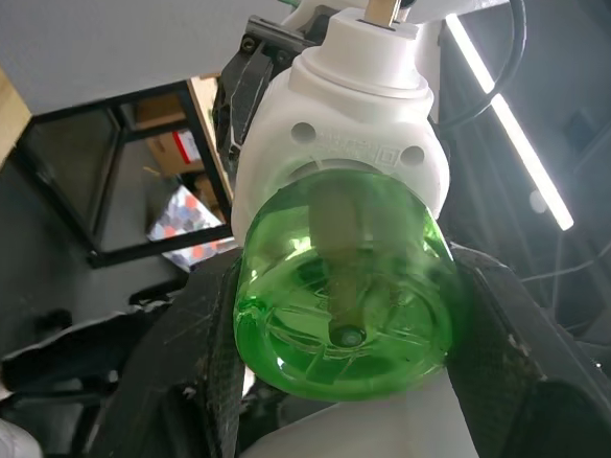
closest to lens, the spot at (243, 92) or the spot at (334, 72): The spot at (334, 72).
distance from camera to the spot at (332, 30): 9.0cm.
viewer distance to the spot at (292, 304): 7.3cm.
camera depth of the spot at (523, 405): 6.0cm.
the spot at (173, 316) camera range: 7.2cm.
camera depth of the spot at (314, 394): 8.3cm.
